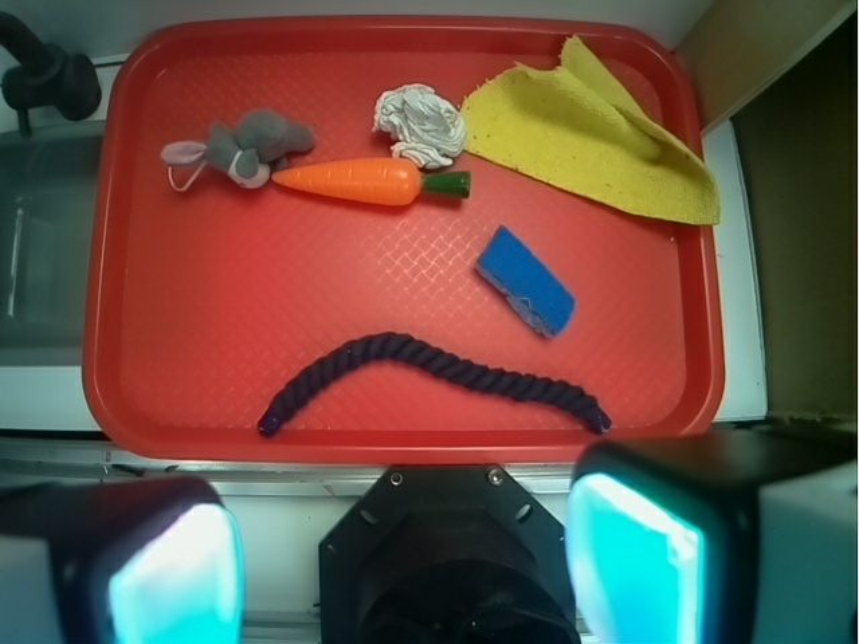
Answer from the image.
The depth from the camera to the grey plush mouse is 11.0 in.
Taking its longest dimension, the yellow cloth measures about 6.3 in.
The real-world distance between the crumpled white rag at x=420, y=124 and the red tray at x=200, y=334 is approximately 7.8 in.
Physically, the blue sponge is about 2.8 in in length.
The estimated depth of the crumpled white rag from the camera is 10.7 in.
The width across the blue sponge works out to 1.3 in.
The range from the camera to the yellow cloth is 12.0 in.
